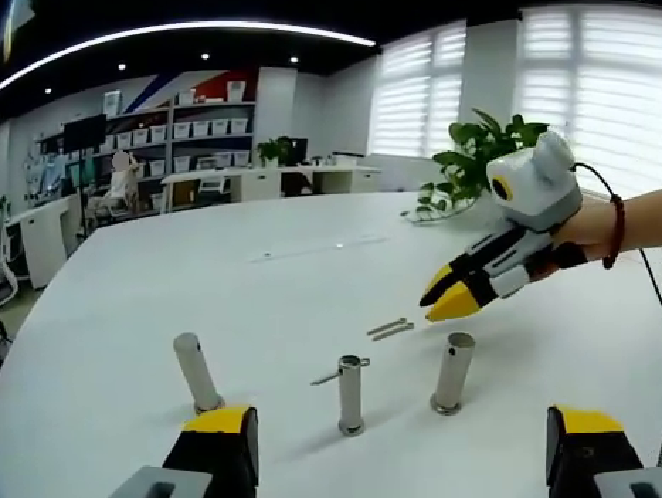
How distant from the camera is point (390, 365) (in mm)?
250

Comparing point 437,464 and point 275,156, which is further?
point 275,156

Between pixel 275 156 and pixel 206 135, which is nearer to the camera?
pixel 275 156

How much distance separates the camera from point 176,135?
169.82 inches

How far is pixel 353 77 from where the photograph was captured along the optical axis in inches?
181.93

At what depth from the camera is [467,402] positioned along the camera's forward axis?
0.648ft

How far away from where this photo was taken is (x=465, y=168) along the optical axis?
760 mm

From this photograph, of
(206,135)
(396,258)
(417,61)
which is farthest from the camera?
(206,135)

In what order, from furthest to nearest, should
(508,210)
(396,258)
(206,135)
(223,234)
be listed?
(206,135) > (223,234) > (396,258) > (508,210)

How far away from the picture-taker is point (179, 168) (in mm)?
4523

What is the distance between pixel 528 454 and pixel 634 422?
12.8cm

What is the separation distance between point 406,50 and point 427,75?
0.702 metres

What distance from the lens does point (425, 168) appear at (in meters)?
3.321

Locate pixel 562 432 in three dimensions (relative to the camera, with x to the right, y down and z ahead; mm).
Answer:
(72, 59, 62)

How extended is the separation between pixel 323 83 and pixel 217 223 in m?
5.600

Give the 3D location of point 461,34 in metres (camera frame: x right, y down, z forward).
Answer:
(1.302, -2.545, 2.591)

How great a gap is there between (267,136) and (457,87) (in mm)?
3429

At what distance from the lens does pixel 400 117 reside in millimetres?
3712

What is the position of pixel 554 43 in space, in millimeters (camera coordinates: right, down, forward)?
(1782, -1935, 1627)

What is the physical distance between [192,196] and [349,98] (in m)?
3.041

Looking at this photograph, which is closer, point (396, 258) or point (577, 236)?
point (577, 236)

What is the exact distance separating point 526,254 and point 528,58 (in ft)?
9.618

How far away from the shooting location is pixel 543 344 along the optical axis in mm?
259
